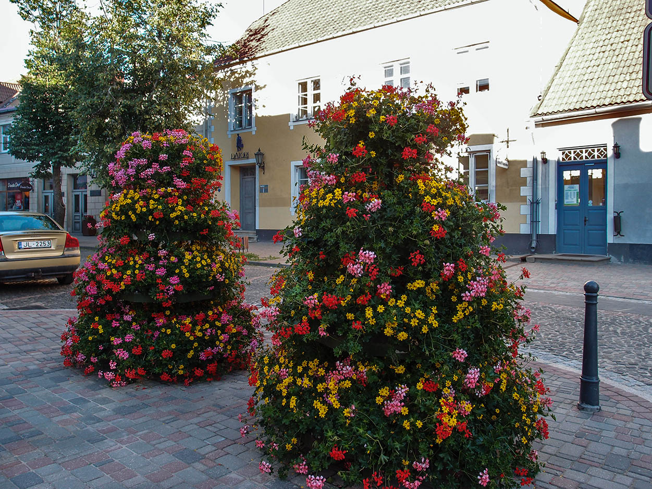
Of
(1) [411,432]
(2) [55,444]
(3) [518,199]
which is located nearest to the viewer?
(1) [411,432]

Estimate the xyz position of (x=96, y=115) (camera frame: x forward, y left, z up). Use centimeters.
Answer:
(1823, 802, 449)

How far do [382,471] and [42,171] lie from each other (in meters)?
25.3

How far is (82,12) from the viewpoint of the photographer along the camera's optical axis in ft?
60.1

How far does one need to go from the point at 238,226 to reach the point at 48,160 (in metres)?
20.9

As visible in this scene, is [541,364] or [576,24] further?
[576,24]

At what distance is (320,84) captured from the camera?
20.5m

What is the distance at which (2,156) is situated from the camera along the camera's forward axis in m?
32.2

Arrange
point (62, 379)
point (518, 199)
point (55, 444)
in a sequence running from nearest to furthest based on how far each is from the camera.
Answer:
point (55, 444), point (62, 379), point (518, 199)

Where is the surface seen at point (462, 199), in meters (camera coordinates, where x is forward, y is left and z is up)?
(3.02, -0.79, 0.26)

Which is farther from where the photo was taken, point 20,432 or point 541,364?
point 541,364

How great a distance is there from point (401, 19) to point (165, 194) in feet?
51.1

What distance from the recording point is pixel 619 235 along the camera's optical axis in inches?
556

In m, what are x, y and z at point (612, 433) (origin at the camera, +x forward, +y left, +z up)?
(3.69, -2.03, -1.34)

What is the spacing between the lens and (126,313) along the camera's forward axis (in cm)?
475

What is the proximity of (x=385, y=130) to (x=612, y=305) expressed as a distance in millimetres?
7281

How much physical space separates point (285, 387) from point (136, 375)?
2.02 m

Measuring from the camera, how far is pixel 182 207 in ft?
15.1

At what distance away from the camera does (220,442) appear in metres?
3.46

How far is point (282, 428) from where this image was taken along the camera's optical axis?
10.3ft

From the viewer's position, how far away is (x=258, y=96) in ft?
71.8

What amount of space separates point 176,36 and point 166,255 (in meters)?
16.0

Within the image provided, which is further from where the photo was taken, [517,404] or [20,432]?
[20,432]
